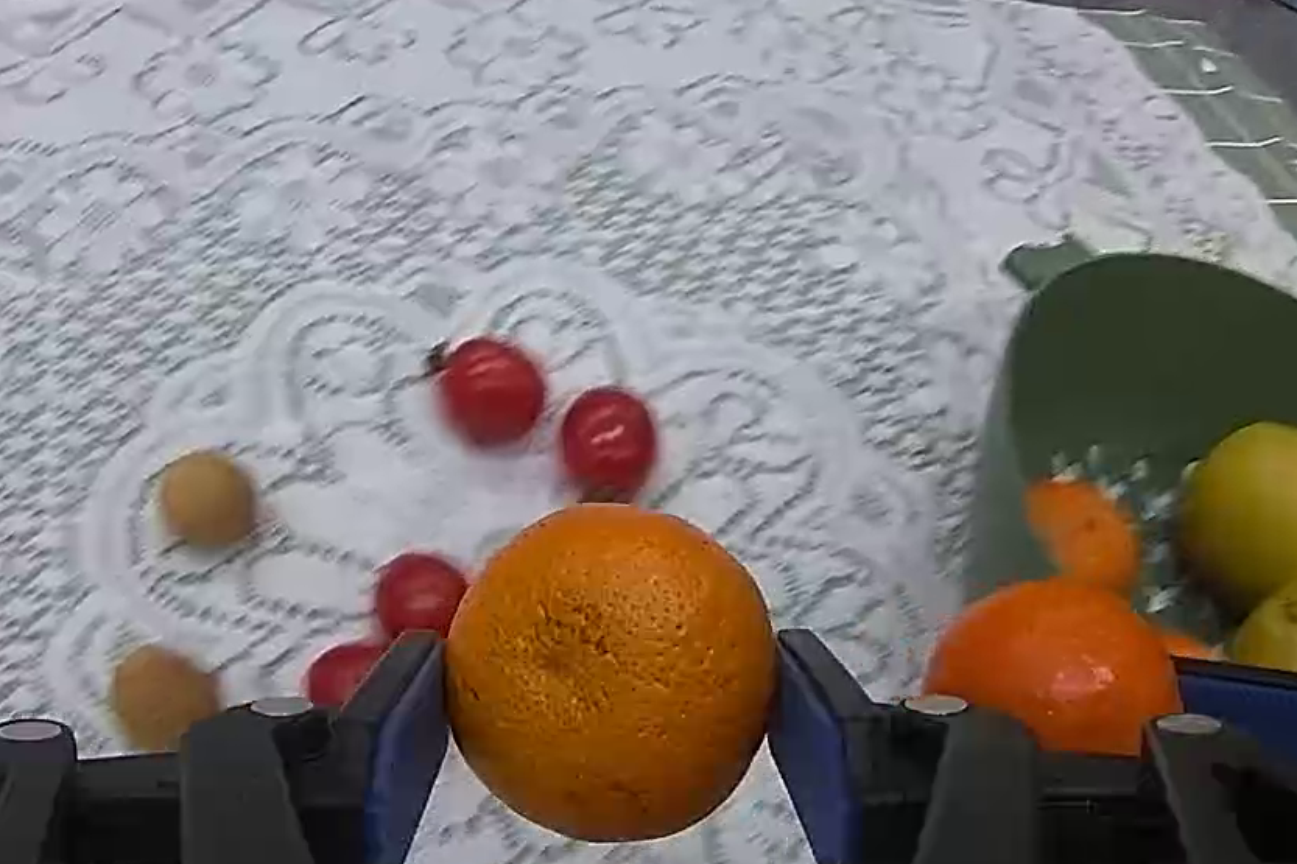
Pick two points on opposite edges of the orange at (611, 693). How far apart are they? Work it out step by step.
Real span ≈ 4.3 cm
Edges: (611, 503), (611, 842)
Apparent span = 842 - 503 = 339 px
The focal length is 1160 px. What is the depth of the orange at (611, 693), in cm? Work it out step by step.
Distance = focal length × real span / apparent span = 1160 × 4.3 / 339 = 14.7 cm
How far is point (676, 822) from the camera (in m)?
0.137
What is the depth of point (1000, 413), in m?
0.281
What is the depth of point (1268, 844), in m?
0.080
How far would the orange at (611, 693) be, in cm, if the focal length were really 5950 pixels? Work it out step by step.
Distance = focal length × real span / apparent span = 5950 × 4.3 / 339 = 75.5 cm
